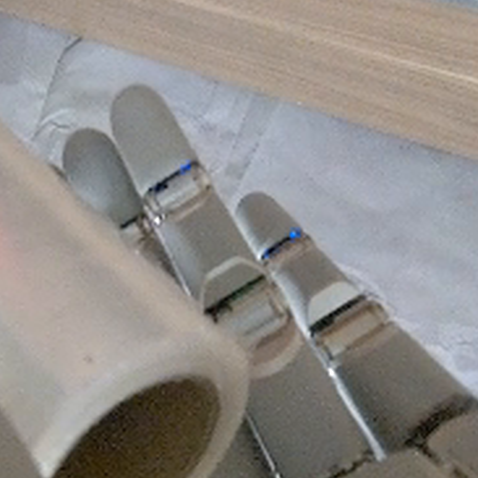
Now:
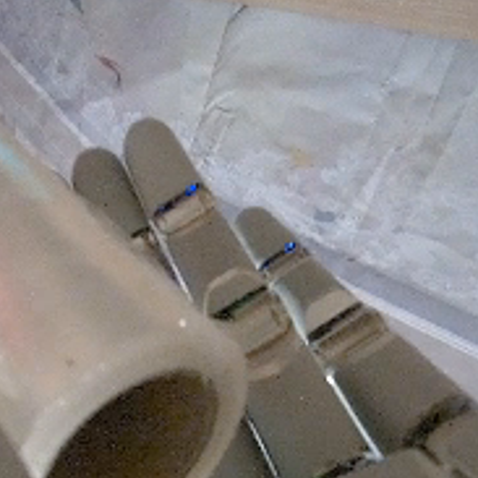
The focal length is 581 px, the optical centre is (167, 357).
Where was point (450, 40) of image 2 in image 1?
[247, 92]
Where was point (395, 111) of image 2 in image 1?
[207, 141]
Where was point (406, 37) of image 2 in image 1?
[214, 85]
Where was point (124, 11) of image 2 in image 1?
out of view
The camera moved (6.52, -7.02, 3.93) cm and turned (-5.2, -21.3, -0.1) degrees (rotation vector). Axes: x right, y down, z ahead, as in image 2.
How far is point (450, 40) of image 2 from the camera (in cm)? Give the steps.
Same point in image 1: (247, 92)
Lens distortion: small, but non-square pixels can throw off triangulation
Depth ~ 47.1 cm
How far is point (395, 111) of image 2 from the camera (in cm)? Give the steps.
Same point in image 1: (207, 141)
Lens distortion: small, but non-square pixels can throw off triangulation
Depth ~ 50.1 cm
